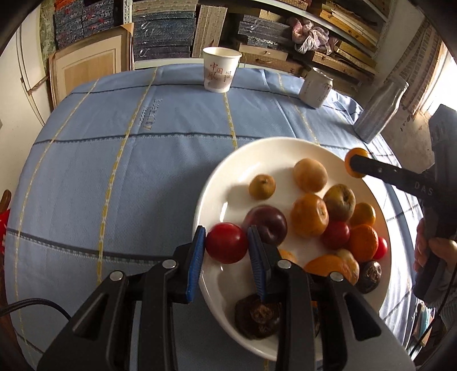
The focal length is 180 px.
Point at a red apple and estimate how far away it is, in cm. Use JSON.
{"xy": [226, 242], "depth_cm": 11.1}
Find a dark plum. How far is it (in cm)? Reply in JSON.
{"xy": [268, 224], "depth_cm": 13.3}
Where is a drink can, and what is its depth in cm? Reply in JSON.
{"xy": [315, 88], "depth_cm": 30.6}
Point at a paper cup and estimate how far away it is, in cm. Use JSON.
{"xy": [220, 70], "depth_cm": 26.4}
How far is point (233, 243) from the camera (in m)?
0.111
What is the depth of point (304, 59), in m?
0.917
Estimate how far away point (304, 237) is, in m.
0.155
